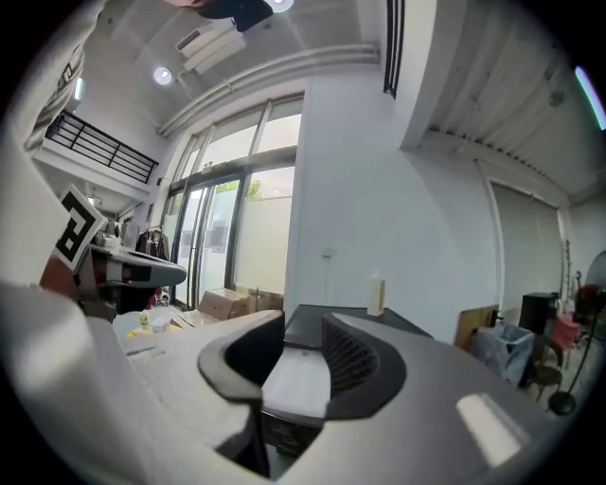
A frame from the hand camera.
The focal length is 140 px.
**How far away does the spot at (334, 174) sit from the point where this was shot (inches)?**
Looks like 53.4 in.

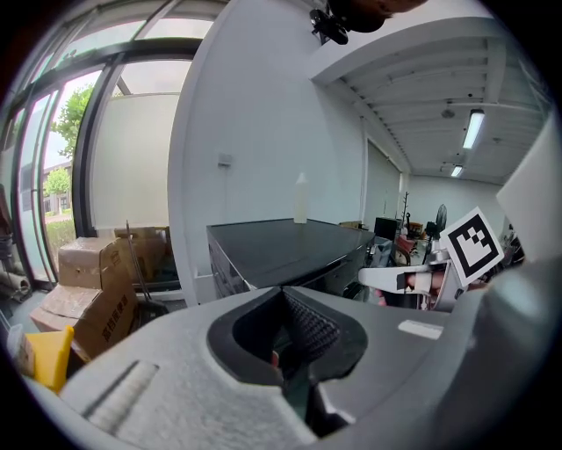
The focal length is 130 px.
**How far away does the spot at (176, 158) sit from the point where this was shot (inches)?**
Looks like 25.6 in.

